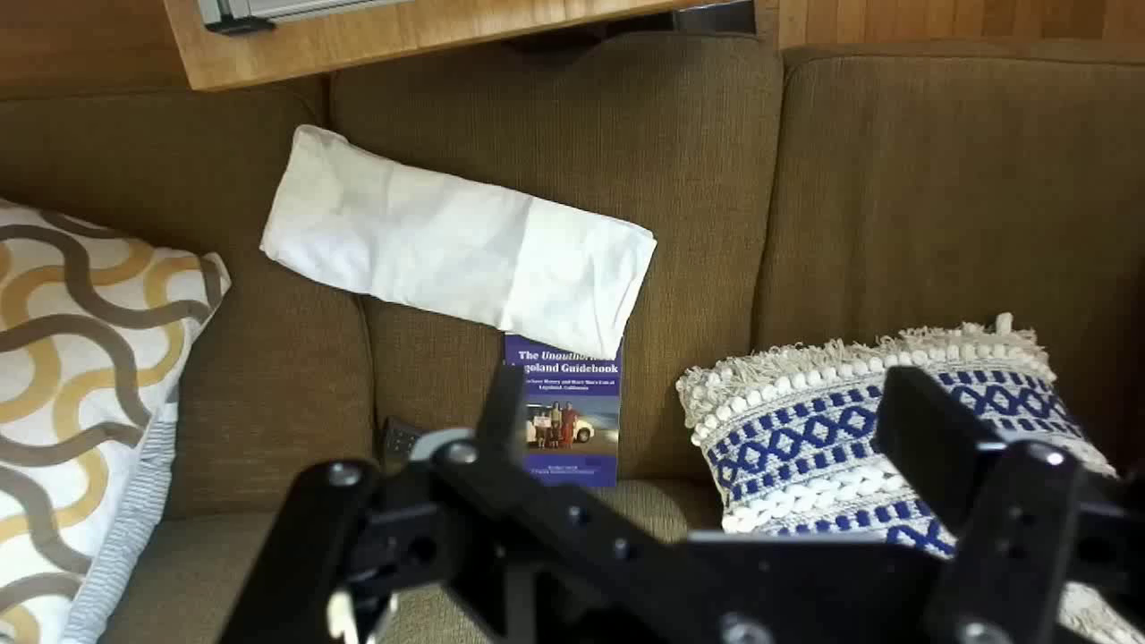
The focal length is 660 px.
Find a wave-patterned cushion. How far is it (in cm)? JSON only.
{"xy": [99, 349], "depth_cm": 71.8}
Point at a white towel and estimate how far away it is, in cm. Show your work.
Location: (457, 242)
Edge pixels: (276, 192), (635, 302)
Size in pixels = sqrt((635 - 276)^2 + (302 - 192)^2) = 375 px
Physical size ≈ 45.5 cm
Depth = focal length * physical size / size in pixels = 660 * 45.5 / 375 = 80.1 cm
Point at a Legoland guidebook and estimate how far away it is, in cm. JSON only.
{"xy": [573, 419], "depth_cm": 89.5}
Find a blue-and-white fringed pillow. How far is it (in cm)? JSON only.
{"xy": [796, 438], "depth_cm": 76.1}
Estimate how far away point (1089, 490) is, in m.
0.11
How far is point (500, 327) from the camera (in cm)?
84.7
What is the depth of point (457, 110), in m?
0.77
